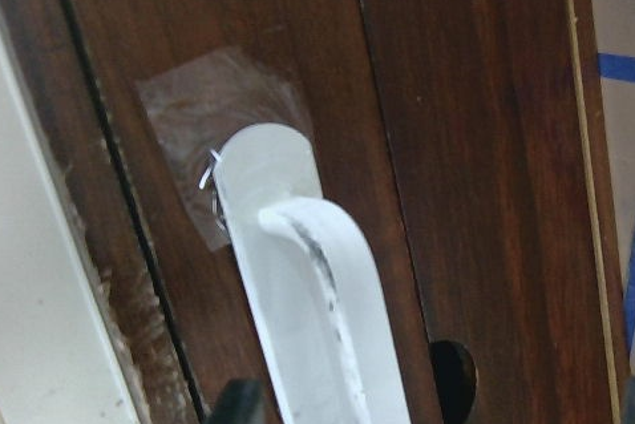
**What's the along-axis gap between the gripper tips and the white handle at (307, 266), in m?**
0.014 m

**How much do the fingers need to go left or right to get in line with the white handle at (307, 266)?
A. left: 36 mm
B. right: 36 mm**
A. left: 36 mm

